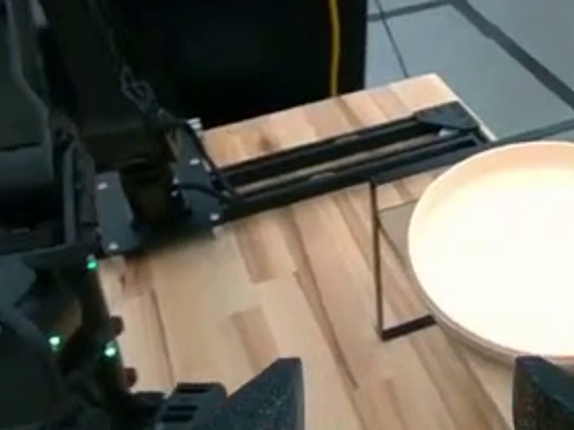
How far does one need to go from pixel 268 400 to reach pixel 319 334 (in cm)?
53.5

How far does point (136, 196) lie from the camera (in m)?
0.700

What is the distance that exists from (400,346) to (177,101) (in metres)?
1.164

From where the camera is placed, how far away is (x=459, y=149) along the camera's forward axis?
77.9 cm

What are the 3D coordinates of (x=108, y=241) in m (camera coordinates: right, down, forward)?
(-0.185, 0.030, 0.719)

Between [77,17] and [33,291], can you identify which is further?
[77,17]

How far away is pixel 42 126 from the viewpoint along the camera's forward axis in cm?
37.6

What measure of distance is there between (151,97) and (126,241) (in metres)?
0.159

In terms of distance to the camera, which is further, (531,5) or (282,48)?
(531,5)

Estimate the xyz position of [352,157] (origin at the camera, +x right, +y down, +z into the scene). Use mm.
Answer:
(80, -67, 796)

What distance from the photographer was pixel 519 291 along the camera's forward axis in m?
0.432

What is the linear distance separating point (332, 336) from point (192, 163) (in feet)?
0.854

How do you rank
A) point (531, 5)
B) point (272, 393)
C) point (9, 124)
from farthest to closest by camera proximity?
1. point (531, 5)
2. point (9, 124)
3. point (272, 393)

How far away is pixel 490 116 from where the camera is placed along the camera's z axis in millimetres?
2365

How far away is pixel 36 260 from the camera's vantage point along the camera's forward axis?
1.205ft

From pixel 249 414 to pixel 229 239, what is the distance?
25.54 inches

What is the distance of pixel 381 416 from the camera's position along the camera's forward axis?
1.763ft

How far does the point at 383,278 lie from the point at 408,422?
165mm

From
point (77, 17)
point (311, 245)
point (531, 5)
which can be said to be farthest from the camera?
point (531, 5)

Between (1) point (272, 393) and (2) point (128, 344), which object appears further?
(2) point (128, 344)

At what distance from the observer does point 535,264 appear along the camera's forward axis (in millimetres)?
449

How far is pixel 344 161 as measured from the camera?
79.4 centimetres

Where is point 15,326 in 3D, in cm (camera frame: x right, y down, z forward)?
(-12.9, 5.4, 33.0)
